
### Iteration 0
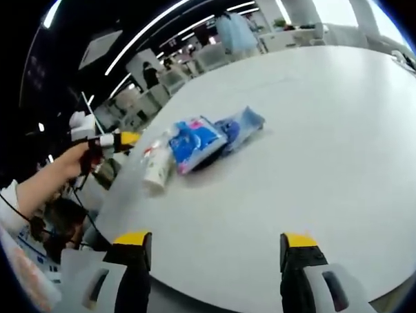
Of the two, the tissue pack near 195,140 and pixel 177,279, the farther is the tissue pack near 195,140.
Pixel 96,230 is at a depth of 37.4 cm.

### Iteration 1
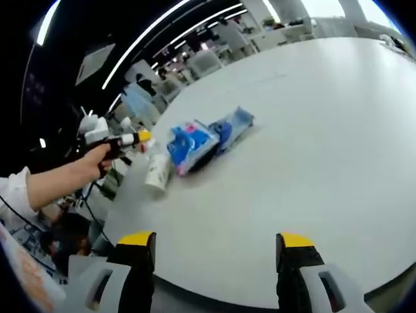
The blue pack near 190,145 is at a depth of 28.3 cm.

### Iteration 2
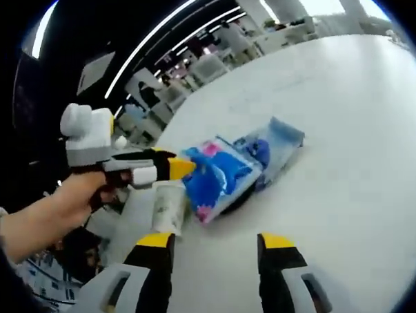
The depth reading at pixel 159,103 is 307.6 cm.
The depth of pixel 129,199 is 50.3 cm.
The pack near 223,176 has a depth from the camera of 18.6 cm.

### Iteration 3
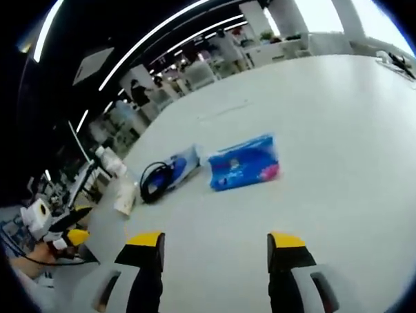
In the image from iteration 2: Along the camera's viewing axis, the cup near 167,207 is 22.1 cm out.
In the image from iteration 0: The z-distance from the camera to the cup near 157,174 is 29.6 cm.
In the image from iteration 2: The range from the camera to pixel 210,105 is 58.8 cm.
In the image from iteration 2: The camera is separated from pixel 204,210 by 18.6 cm.
